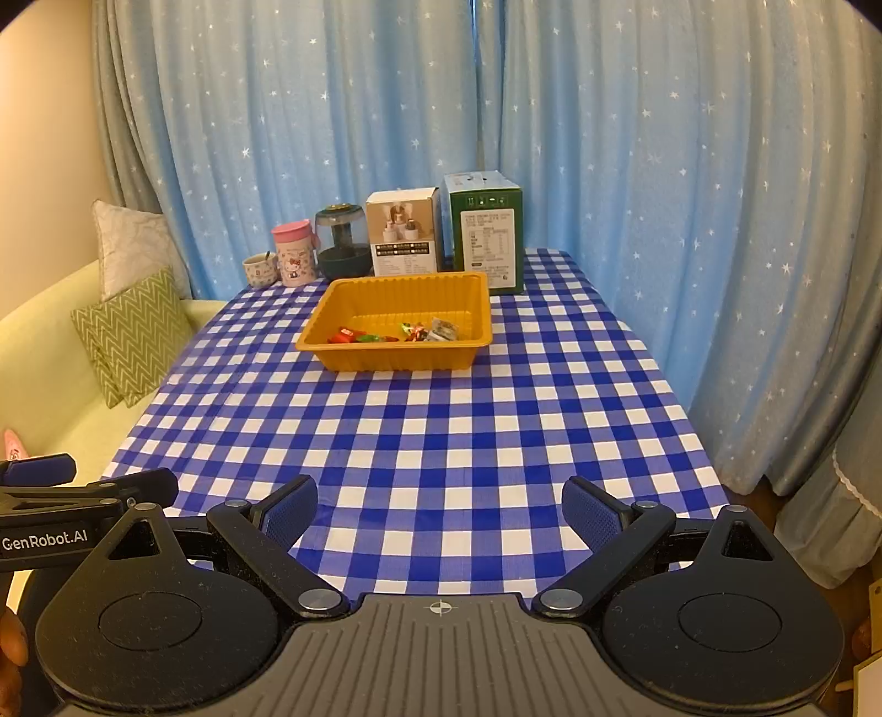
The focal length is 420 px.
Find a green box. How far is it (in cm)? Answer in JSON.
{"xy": [485, 202], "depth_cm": 65.7}
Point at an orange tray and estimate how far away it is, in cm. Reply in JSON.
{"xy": [375, 304], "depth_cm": 71.3}
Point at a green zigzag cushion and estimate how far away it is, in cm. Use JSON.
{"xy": [142, 330], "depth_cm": 113.8}
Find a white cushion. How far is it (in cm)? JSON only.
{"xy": [136, 245], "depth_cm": 115.6}
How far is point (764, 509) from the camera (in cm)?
107.4
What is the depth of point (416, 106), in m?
0.903
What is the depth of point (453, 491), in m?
0.415
